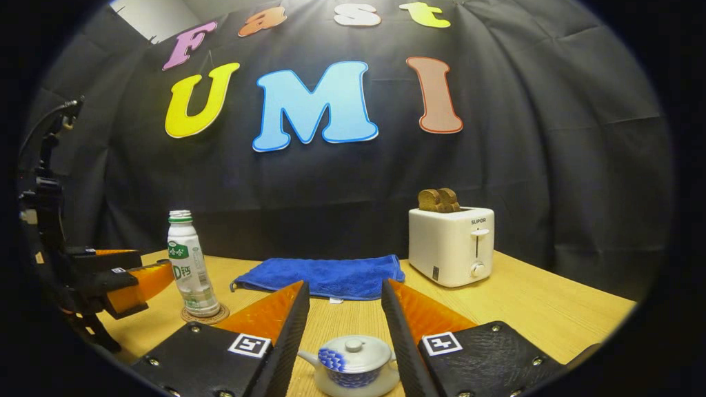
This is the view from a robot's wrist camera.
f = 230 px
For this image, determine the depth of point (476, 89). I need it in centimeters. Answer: Close to 63.2 cm.
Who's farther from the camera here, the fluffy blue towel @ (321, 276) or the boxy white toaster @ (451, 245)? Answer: The fluffy blue towel, I'd say.
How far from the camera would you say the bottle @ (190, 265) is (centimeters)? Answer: 25.6 cm or so.
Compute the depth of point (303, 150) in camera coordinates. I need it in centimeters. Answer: About 62.7 cm.
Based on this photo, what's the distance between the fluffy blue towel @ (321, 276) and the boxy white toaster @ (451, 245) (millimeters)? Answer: Around 281 mm.
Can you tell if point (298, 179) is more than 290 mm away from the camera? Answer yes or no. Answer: Yes.
